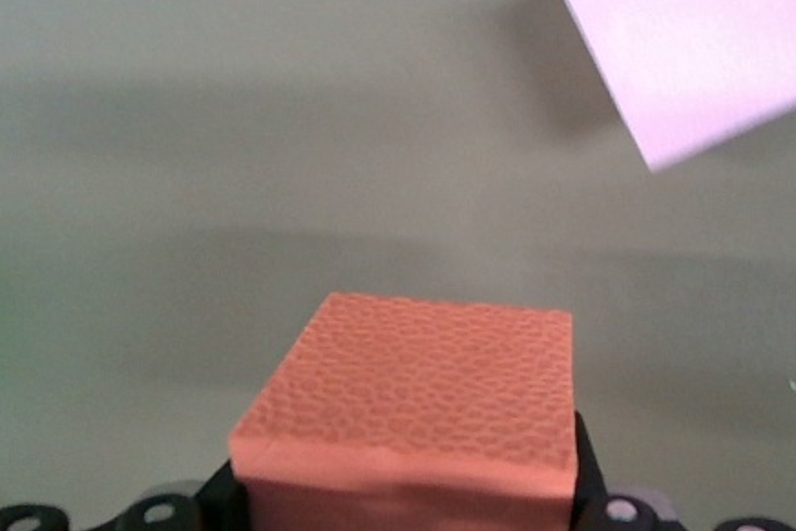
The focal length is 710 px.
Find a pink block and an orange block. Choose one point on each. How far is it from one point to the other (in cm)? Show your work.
Pink block: at (700, 17), depth: about 19.1 cm
Orange block: at (402, 455), depth: about 11.4 cm
Gap across the image: about 11.6 cm
Depth gap = 19.1 - 11.4 = 7.7 cm
Total distance = sqrt(gap across the image^2 + depth gap^2) = sqrt(11.6^2 + 7.7^2) = 13.9 cm
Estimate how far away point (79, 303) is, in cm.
31.7
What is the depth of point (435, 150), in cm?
27.4
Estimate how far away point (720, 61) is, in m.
0.19
